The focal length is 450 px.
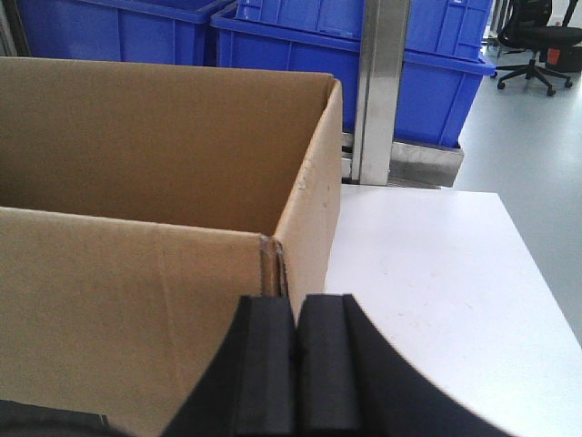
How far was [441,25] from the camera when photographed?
2.262 feet

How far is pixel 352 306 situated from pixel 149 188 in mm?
429

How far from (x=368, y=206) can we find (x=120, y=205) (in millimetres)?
356

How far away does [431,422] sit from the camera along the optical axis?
0.214 feet

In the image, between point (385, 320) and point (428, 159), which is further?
point (428, 159)

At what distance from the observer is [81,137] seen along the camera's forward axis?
472 millimetres

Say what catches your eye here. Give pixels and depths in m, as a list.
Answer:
- blue bins (272,45): 0.736 m

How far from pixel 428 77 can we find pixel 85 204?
53.3 centimetres

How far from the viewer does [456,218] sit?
65.8 cm

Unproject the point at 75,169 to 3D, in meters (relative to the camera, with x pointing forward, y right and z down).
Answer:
(0.494, -0.234, -0.036)

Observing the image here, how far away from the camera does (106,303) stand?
21.6 cm

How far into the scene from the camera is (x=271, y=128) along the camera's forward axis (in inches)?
17.13

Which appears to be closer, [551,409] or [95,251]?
[95,251]

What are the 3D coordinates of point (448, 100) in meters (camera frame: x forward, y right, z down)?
(0.739, 0.253, -0.166)

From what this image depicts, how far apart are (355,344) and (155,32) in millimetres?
762

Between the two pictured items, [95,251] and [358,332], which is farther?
[95,251]

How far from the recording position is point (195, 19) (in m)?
0.715

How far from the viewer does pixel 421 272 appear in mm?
553
